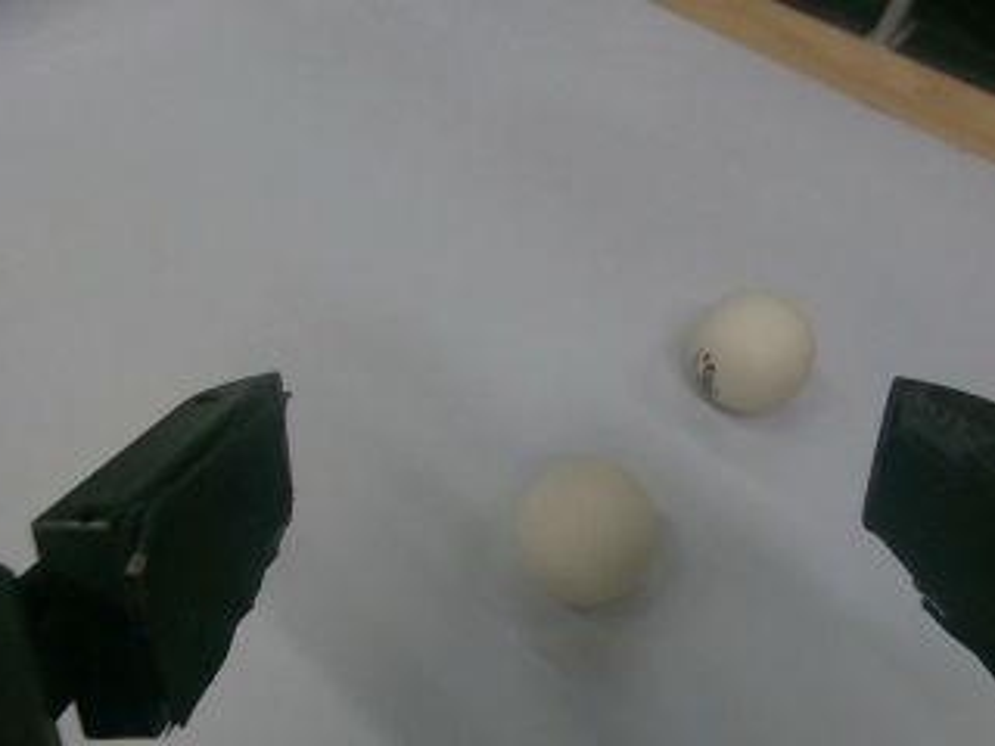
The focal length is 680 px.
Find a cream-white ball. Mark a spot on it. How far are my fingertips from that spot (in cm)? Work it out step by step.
Where the fingertips would meet: pixel (562, 411), depth ≈ 11.2 cm
Cream-white ball: pixel (754, 340), depth ≈ 21.2 cm
Forward = object depth − fingertip depth = 21.2 − 11.2 = 10.0 cm
Right of the fingertips ≈ 6.8 cm
Down from the fingertips ≈ -1.6 cm
Total distance = √(forward² + right² + down²) = √(10.0² + 6.8² + (-1.6)²) = 12.2 cm
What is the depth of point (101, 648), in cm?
6.1
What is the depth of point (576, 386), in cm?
24.5
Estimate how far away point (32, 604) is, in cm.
6.0
